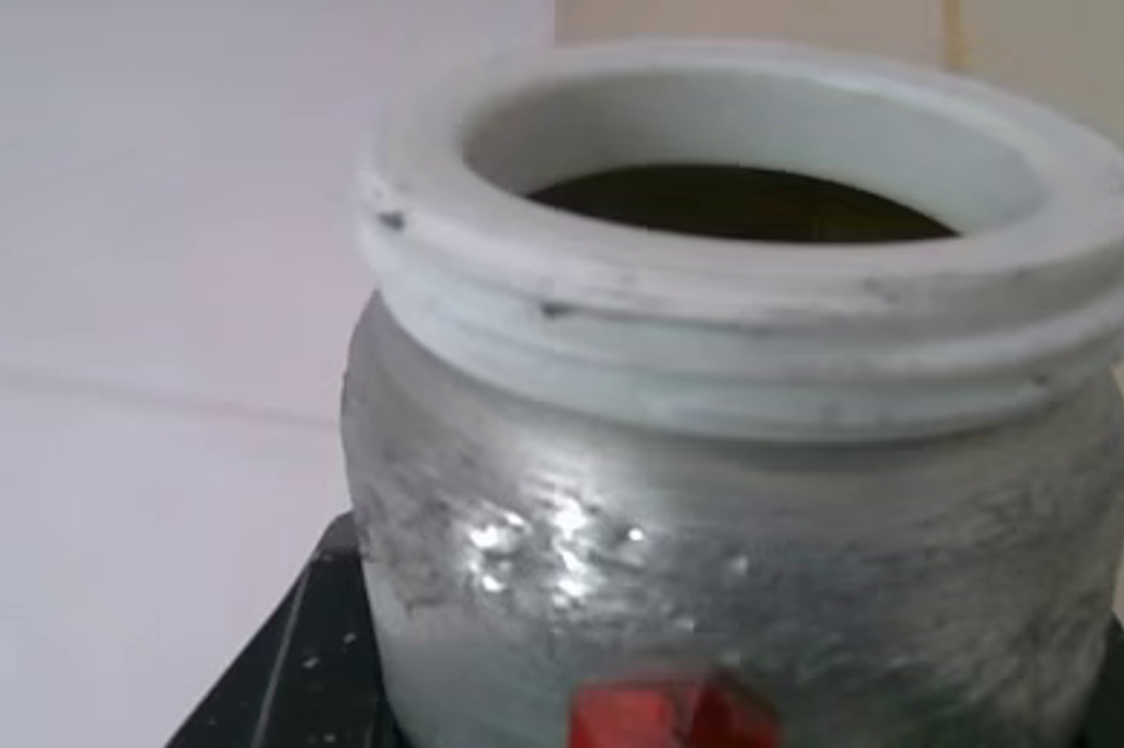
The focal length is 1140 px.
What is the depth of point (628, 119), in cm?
6.7
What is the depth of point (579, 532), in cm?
5.4
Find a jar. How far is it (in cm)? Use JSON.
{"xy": [744, 498], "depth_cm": 5.2}
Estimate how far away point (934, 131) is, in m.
0.064
